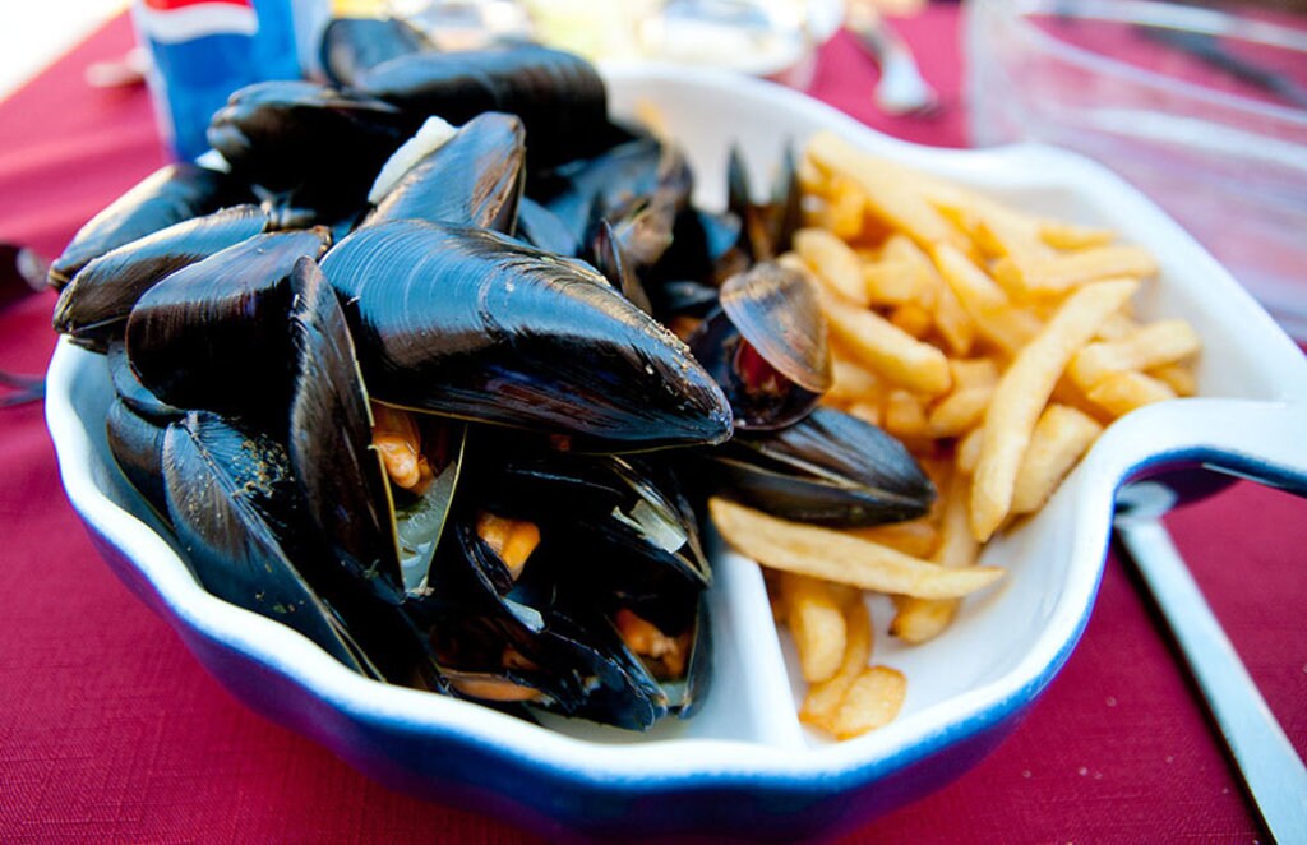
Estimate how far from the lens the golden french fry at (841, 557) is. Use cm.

19.5 centimeters

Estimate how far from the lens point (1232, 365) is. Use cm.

22.2 centimeters

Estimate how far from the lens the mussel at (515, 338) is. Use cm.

16.4 centimeters

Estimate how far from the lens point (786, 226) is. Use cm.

25.9 centimeters

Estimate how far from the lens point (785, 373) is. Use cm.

19.5 centimeters

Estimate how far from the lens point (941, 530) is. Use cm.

21.9 centimeters

